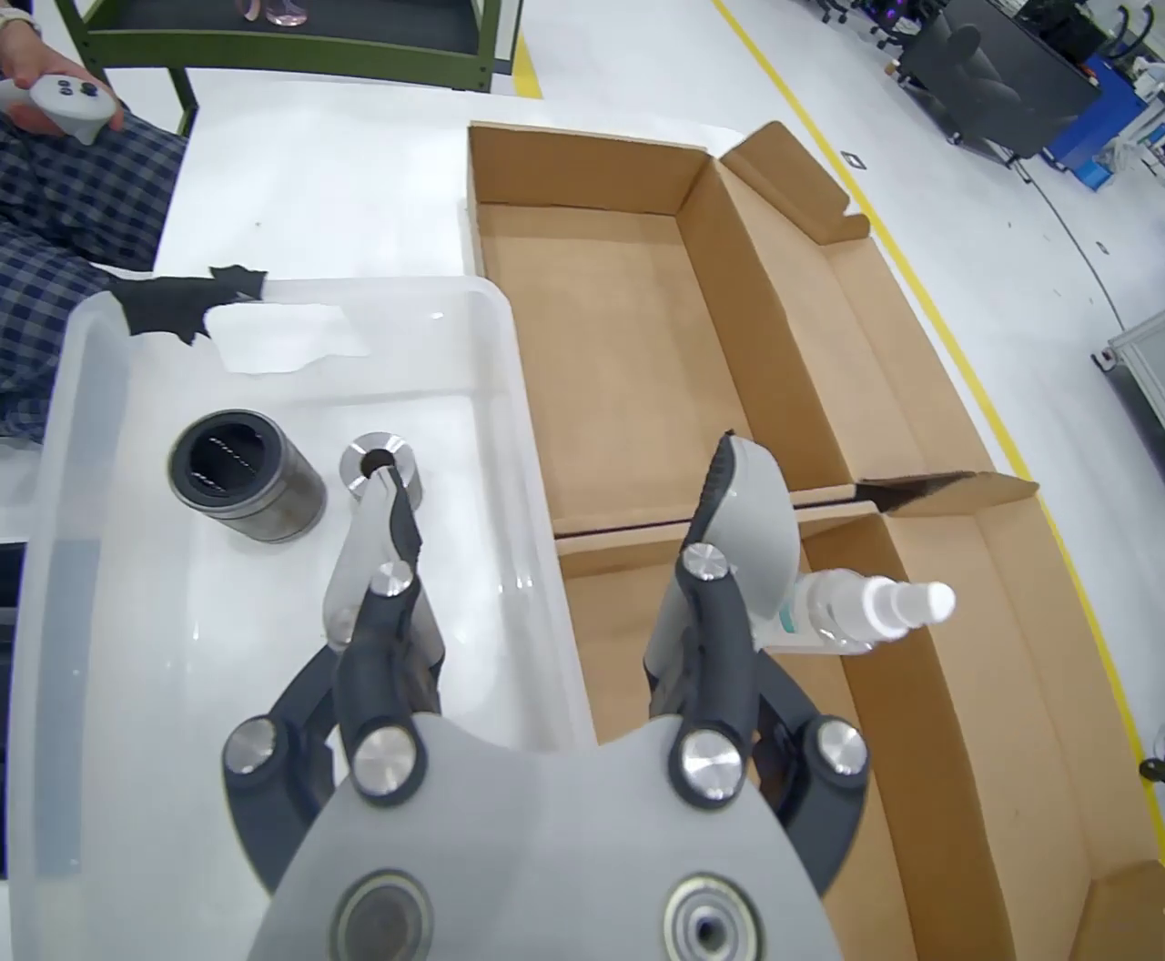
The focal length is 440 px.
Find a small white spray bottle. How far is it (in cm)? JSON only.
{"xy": [835, 612], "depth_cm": 19.4}
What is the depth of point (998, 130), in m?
2.465
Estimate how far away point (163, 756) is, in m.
0.205
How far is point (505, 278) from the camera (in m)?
0.356
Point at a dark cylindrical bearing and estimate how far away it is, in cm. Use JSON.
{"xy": [237, 469], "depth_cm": 22.8}
